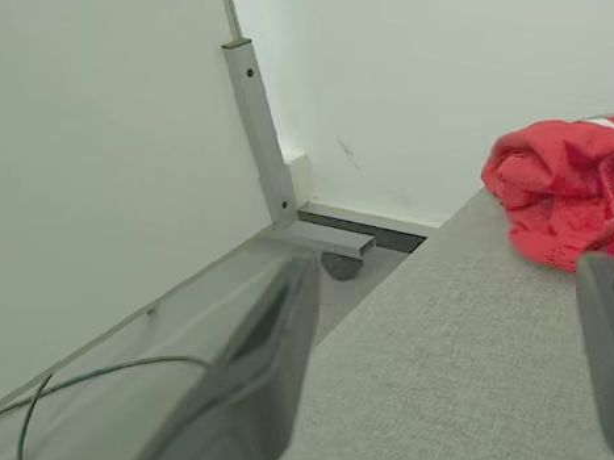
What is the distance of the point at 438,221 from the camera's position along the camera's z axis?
3.281ft

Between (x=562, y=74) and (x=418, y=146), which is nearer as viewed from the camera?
(x=562, y=74)

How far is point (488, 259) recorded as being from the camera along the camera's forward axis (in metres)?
0.400

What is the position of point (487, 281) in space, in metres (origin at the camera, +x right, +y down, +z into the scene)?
(0.109, 0.032, 0.377)

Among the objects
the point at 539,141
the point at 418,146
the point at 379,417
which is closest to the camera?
the point at 379,417

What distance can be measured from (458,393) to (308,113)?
83.4cm

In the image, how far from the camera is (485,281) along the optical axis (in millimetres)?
377

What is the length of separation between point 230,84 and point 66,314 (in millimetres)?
401

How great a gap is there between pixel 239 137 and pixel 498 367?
78.3cm

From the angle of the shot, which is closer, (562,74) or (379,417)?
(379,417)

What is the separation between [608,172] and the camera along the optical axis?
0.381m

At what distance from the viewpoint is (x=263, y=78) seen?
1122mm

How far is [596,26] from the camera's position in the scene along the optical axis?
718 millimetres

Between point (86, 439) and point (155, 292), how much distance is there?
22.6 centimetres

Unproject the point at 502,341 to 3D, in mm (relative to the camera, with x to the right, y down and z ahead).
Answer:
(104, 60, 328)

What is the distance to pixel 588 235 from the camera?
34.0 centimetres

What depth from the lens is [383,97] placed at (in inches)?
38.35

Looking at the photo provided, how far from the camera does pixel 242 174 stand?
105.8 centimetres

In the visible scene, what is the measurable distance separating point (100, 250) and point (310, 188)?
15.08 inches

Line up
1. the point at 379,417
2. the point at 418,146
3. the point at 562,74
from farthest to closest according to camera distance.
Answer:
the point at 418,146 → the point at 562,74 → the point at 379,417

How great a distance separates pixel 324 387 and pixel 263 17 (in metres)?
0.839

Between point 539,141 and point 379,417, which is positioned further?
point 539,141

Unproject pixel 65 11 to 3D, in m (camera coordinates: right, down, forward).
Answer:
(-0.277, -0.256, 0.828)
